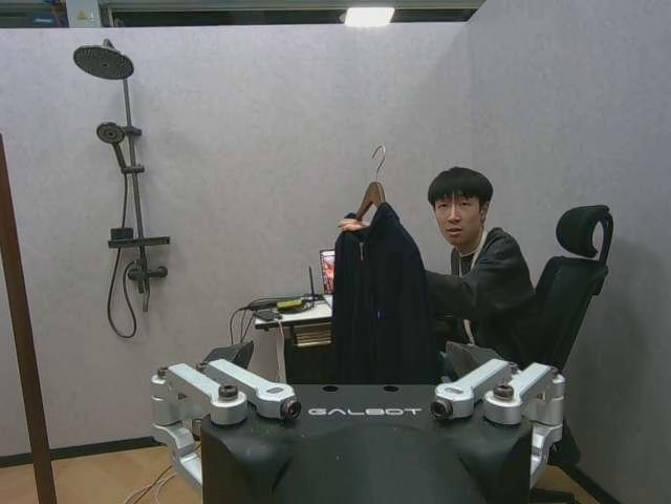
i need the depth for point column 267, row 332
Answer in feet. 7
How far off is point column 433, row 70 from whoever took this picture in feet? 7
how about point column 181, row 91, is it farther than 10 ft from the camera nope
